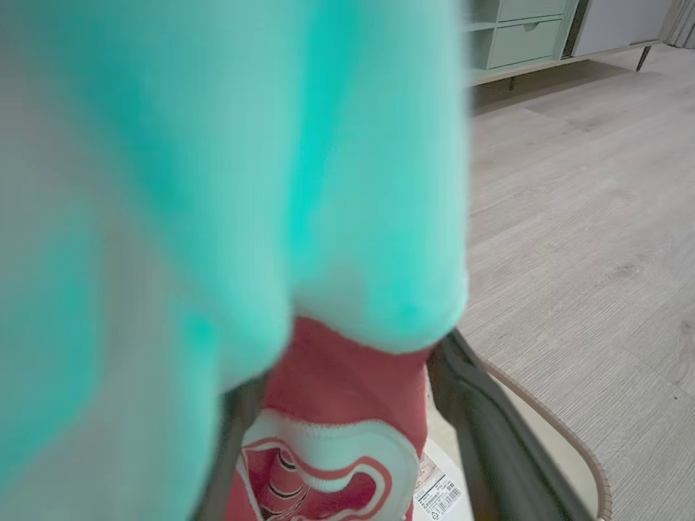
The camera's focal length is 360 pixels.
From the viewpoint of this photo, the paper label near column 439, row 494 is 19.3 in away.
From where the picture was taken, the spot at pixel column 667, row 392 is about 24.0 in away.
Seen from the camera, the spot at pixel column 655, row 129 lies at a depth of 58.0 in.
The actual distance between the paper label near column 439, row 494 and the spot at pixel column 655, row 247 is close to 33.6 in.
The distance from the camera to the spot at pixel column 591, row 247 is 35.5 in.
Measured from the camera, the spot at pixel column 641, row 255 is 34.5 in away.
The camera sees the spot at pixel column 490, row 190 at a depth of 43.9 in.
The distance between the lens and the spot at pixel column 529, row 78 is 78.5 in.
